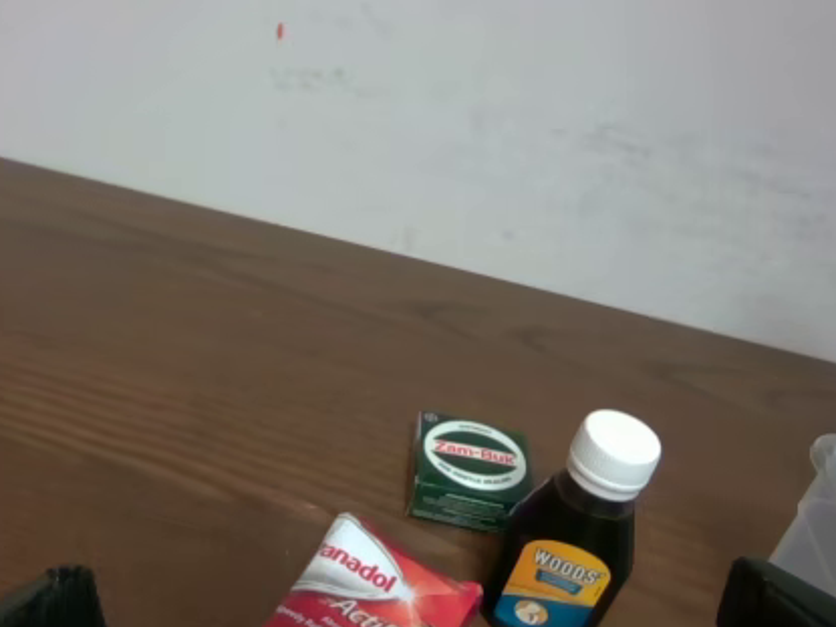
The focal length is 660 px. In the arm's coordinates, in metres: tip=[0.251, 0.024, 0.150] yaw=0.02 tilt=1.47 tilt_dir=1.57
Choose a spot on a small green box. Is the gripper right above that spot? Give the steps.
Small green box: at (468, 476)
Going straight down, the gripper lands: below the image
Offset right in the image ≈ 0.069 m
Offset up in the image ≈ 0.190 m
Image right, in the arm's axes = (cos(yaw), sin(yaw)) = (cos(0.02), sin(0.02)) = (1.000, 0.020)
Image up, in the arm's axes = (-sin(yaw), cos(yaw)) = (-0.020, 1.000)
Move = offset right × image right + offset up × image up = 0.069 × (1.000, 0.020) + 0.190 × (-0.020, 1.000) = (0.065, 0.191) m
Goal = tip + move = (0.251, 0.024) + (0.065, 0.191) = (0.316, 0.215) m
Length of the move = √(0.065² + 0.191²) = 0.202 m
Lined up (within 0.02 m)? 0.202 ≥ 0.02, so no
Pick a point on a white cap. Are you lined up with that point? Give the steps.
White cap: at (613, 462)
Going straight down, the gripper lands: below the image
Offset right in the image ≈ 0.091 m
Offset up in the image ≈ 0.113 m
Image right, in the arm's axes = (cos(yaw), sin(yaw)) = (cos(0.02), sin(0.02)) = (1.000, 0.020)
Image up, in the arm's axes = (-sin(yaw), cos(yaw)) = (-0.020, 1.000)
Move = offset right × image right + offset up × image up = 0.091 × (1.000, 0.020) + 0.113 × (-0.020, 1.000) = (0.089, 0.115) m
Goal = tip + move = (0.251, 0.024) + (0.089, 0.115) = (0.340, 0.139) m
Length of the move = √(0.089² + 0.115²) = 0.145 m
Lined up (within 0.02 m)? 0.145 ≥ 0.02, so no
